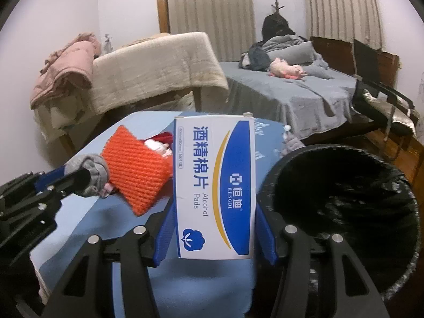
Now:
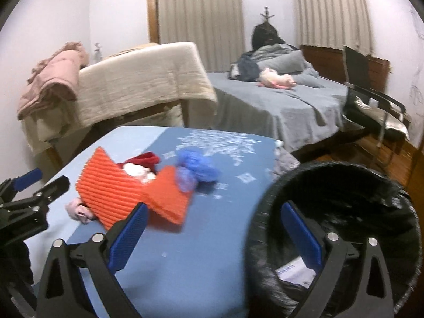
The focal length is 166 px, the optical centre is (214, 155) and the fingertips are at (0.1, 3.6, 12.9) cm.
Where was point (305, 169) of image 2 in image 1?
[309, 150]
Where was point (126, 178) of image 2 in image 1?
[147, 152]
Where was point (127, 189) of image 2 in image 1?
[149, 161]
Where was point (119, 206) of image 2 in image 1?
[140, 176]
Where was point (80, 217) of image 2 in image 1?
[99, 192]
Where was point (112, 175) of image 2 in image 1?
[134, 149]
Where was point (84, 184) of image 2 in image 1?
[106, 159]
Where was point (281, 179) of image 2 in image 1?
[287, 157]
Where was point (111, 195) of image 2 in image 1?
[133, 167]
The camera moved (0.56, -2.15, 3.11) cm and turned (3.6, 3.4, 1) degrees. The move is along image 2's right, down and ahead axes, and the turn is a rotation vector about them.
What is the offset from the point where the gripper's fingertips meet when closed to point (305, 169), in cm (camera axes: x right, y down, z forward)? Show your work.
In image 1: (309, 150)
Lens distortion: too large to triangulate
Depth ≈ 27.6 cm
Right of the camera ≈ 17.0 cm
Down from the camera ≈ 2.8 cm
Offset = (right, down, depth) − fingertips = (17.0, 2.8, 27.6) − (0.1, 3.6, 12.9) = (16.9, -0.8, 14.7) cm
If I closed now, would that point be between the fingertips? no
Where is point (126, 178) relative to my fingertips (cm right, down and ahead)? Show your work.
In image 1: (147, 152)
Lens distortion: too large to triangulate
Depth ≈ 21.0 cm
Right of the camera ≈ -12.6 cm
Down from the camera ≈ 3.4 cm
Offset = (right, down, depth) − fingertips = (-12.6, 3.4, 21.0) − (0.1, 3.6, 12.9) = (-12.7, -0.2, 8.1) cm
If I closed now, would that point be between the fingertips? no
